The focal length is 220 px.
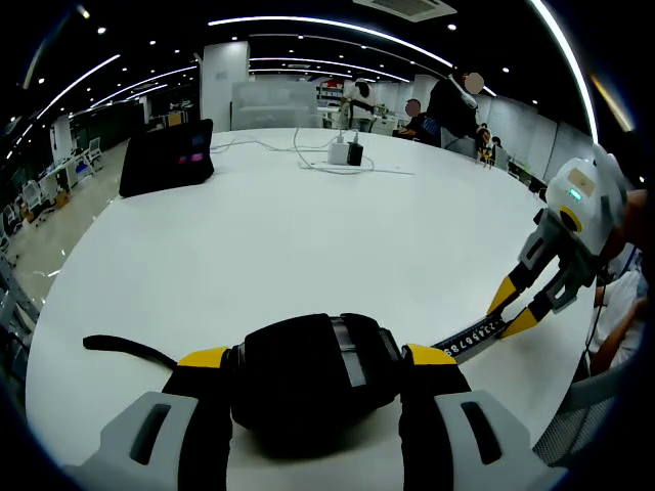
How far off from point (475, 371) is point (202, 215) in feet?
1.27

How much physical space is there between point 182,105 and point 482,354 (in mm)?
5627

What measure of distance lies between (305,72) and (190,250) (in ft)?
22.54

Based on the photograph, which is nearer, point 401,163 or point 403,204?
point 403,204

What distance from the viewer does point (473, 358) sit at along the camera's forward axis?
14.7cm

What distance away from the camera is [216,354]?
86 millimetres

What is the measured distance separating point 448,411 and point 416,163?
74.5 centimetres

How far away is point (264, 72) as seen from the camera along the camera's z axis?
4555 millimetres

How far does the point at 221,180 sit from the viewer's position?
0.39m

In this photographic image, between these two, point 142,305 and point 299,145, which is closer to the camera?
point 142,305

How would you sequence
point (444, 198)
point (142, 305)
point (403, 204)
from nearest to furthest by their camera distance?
1. point (142, 305)
2. point (403, 204)
3. point (444, 198)

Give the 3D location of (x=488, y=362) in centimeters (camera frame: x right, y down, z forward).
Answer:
(16.1, 11.1, 14.2)

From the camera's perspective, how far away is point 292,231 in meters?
0.27

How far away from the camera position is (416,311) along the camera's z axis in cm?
19.2

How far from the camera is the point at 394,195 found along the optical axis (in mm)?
394

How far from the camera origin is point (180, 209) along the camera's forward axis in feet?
0.96

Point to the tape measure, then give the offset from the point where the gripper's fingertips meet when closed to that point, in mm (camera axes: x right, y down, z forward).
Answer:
(308, 395), offset (-9, -6, -51)

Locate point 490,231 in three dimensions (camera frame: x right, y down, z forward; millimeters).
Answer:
(342, -35, 343)
